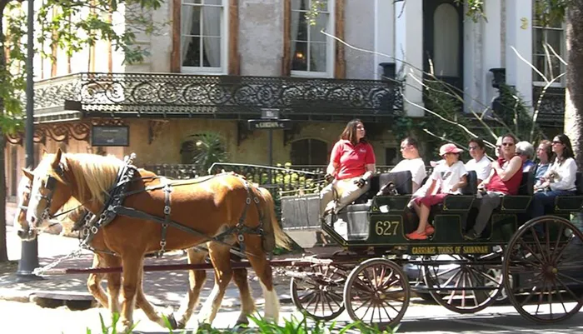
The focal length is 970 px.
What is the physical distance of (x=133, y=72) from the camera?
21625 mm

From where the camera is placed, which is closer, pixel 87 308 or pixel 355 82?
pixel 87 308

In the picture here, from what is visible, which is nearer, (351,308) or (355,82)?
(351,308)

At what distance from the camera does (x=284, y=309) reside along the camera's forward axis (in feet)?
44.1

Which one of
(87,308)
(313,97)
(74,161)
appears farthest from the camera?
(313,97)

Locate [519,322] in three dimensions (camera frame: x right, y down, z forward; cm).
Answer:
(276, 188, 1176)

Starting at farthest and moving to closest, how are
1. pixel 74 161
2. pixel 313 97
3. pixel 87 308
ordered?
pixel 313 97
pixel 87 308
pixel 74 161

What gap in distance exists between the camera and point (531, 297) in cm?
1152

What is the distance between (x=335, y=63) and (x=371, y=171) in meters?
12.9

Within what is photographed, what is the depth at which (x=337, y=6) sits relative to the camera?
23.7 meters

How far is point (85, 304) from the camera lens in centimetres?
1361

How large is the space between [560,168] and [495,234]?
1331 mm

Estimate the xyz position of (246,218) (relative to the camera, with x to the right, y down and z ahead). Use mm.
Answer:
(-513, 583, 10977)

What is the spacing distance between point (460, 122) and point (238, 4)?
588 centimetres

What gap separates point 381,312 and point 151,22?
10252 mm

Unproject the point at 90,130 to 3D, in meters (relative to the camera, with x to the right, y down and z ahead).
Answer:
(-4.53, -0.83, 21.89)

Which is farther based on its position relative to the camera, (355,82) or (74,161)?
(355,82)

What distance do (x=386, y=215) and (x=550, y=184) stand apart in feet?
8.11

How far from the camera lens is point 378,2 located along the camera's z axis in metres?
23.8

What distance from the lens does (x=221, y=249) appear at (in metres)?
10.9

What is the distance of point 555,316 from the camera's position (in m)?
11.7

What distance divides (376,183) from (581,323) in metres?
3.05

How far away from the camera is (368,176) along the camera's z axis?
10.9 m
